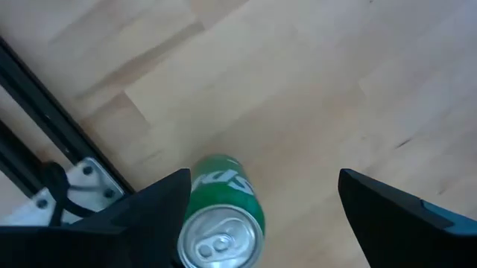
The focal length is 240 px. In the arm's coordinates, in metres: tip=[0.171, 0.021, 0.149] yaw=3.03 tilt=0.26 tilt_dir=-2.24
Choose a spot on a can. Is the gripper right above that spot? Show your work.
Can: pixel (222, 233)
Going straight down, the gripper lands at: (229, 135)
Gap right in the image ≈ -0.017 m
Gap up in the image ≈ -0.046 m
Image right, in the arm's axes = (cos(yaw), sin(yaw)) = (cos(3.03), sin(3.03)) = (-0.994, 0.111)
Image up, in the arm's axes = (-sin(yaw), cos(yaw)) = (-0.111, -0.994)
Move = gap right * image right + gap up * image up = -0.017 * (-0.994, 0.111) + (-0.046) * (-0.111, -0.994) = (0.022, 0.044) m
Goal = tip + move = (0.171, 0.021) + (0.022, 0.044) = (0.193, 0.065) m
Distance to move = sqrt(0.022^2 + 0.044^2) = 0.049 m
Lined up (within 0.02 m)? 0.049 >= 0.02, so no
